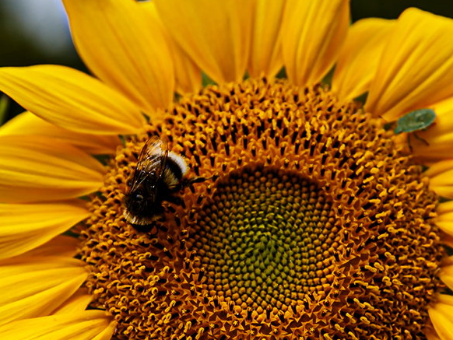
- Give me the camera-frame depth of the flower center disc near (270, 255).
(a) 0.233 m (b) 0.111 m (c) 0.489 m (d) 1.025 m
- a
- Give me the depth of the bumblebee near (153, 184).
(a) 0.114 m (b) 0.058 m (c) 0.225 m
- c
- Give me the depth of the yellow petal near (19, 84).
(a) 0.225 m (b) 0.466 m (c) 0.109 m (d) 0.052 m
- a
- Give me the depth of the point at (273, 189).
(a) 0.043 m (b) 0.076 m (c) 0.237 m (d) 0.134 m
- c
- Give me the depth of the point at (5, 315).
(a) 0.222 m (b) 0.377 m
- a
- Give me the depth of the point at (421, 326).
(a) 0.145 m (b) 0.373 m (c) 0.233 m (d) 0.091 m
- c
